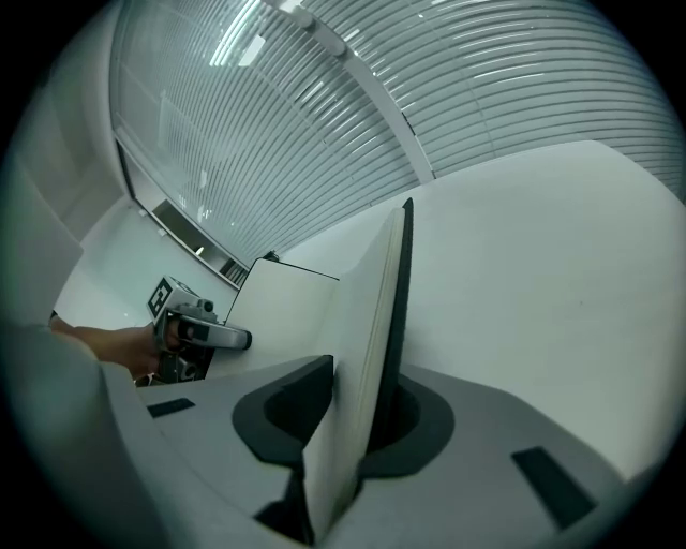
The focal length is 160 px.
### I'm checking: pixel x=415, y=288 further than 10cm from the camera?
Yep.

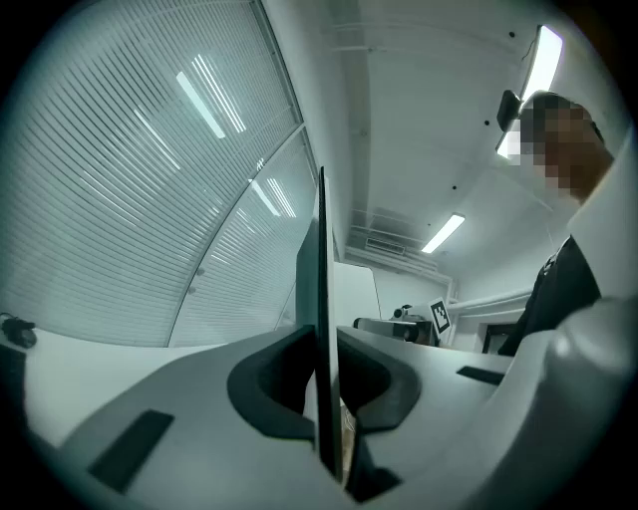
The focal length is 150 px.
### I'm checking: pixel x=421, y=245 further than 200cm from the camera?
Yep.

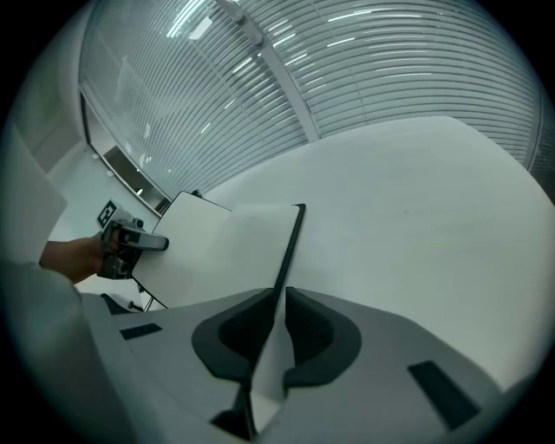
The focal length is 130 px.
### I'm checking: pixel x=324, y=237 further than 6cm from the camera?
Yep.

